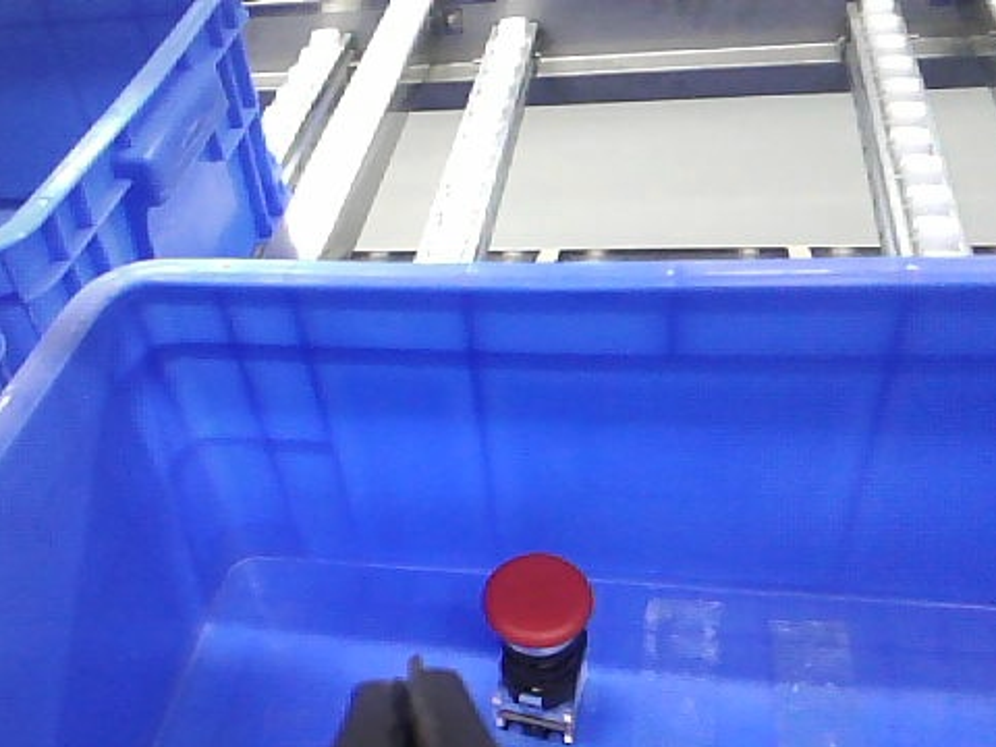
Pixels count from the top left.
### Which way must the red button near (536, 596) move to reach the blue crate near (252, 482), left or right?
left

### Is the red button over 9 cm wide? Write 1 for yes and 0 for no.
0

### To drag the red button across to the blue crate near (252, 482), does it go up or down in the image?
up

